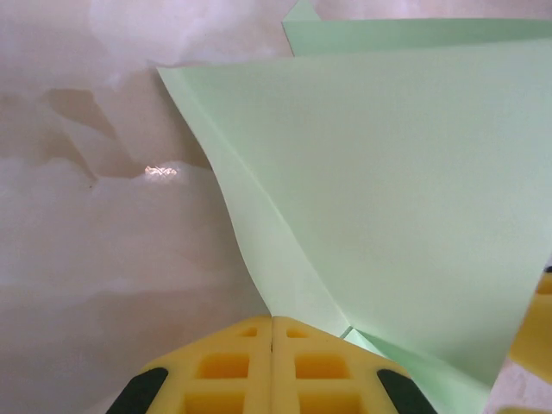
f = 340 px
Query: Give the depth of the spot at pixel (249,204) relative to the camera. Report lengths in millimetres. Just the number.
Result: 100
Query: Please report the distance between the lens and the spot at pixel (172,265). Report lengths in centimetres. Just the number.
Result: 9.1
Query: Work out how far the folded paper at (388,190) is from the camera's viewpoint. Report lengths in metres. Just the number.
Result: 0.104
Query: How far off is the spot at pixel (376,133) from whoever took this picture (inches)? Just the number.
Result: 3.9
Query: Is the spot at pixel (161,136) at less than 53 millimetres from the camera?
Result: no
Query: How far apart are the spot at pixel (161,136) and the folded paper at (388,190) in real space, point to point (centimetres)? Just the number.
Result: 6.7
